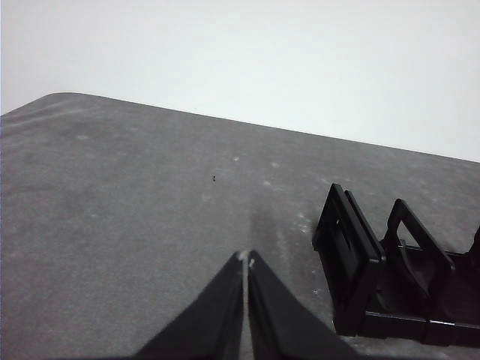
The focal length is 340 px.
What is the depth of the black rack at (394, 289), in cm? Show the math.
Real span ~ 12.3 cm
Opposite edges: (391, 336), (405, 202)
Span in pixels = sqrt((405 - 391)**2 + (336 - 202)**2) = 135 px
Depth = focal length * real span / span in pixels = 340 * 12.3 / 135 = 31.0 cm
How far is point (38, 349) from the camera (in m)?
0.222
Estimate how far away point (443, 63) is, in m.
0.654
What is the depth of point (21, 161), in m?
0.425
